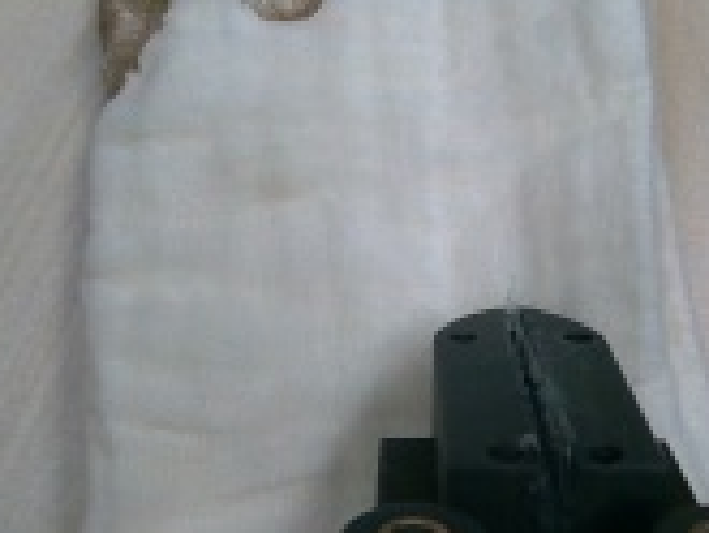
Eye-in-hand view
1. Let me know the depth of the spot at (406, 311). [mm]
120 mm or so.
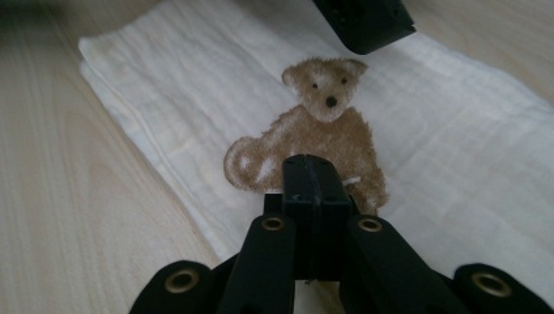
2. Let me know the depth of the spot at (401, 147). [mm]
120 mm or so.
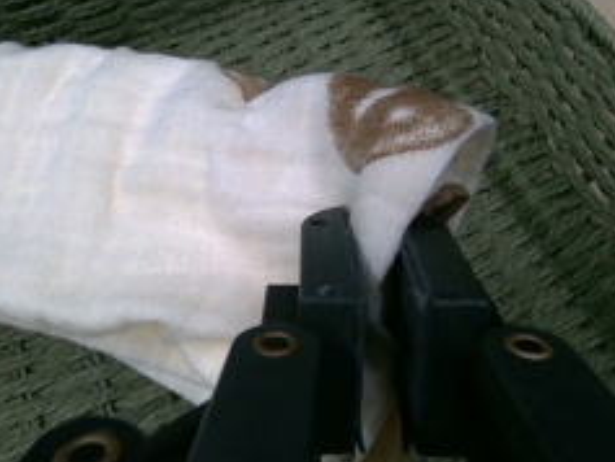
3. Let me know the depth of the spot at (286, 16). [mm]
290 mm or so.
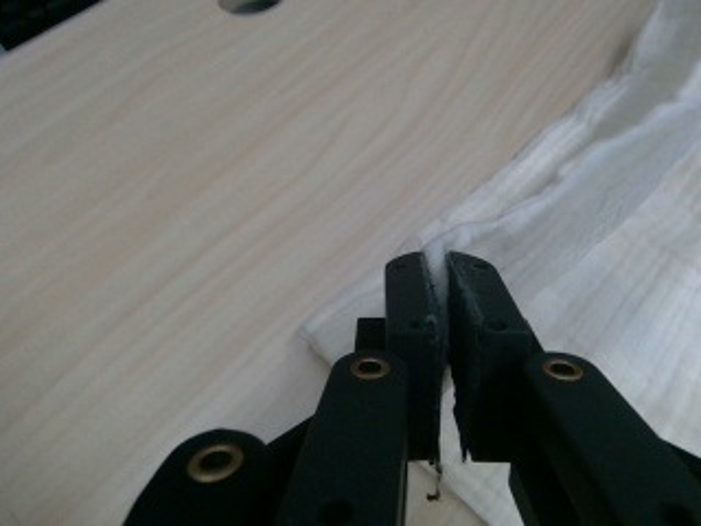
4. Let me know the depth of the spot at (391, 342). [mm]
81 mm or so.
